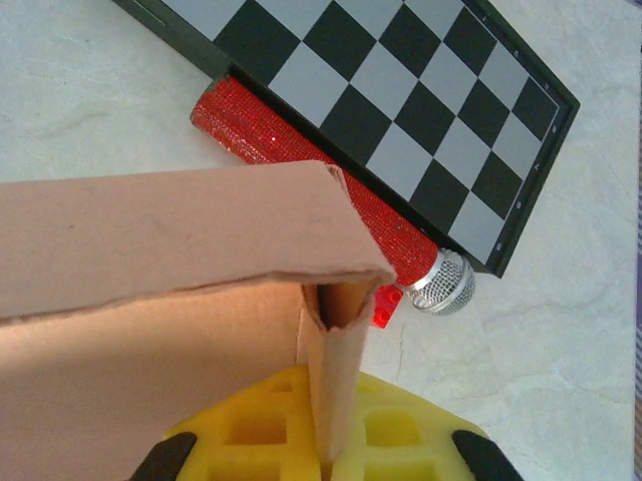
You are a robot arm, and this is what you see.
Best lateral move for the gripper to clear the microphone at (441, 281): left.
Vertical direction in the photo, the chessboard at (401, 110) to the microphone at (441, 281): down.
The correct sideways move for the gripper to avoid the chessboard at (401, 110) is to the left.
